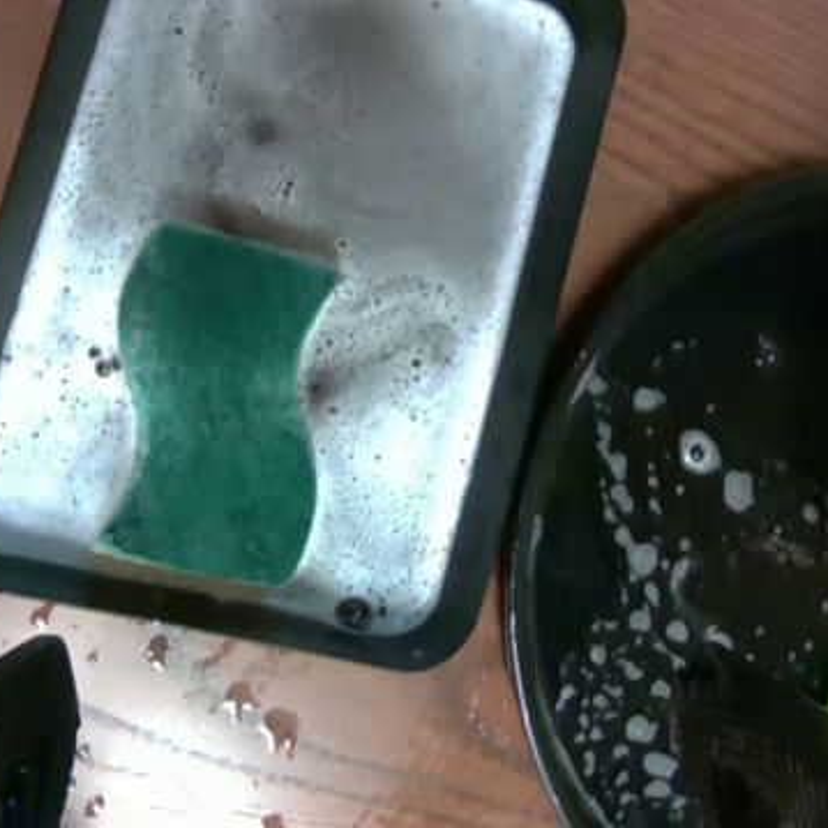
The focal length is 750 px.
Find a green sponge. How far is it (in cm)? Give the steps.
Pixel: (224, 296)
Endpoints: (200, 573), (234, 238)
Apparent size = √((234 - 200)² + (573 - 238)²) = 337 px
Physical size ≈ 11.8 cm
Distance from the camera = focal length × physical size / apparent size = 750 × 11.8 / 337 = 26.3 cm
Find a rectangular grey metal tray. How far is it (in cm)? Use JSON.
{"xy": [363, 132], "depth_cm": 28.5}
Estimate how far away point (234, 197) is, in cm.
27.3
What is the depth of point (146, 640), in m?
0.28
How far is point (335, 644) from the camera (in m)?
0.26
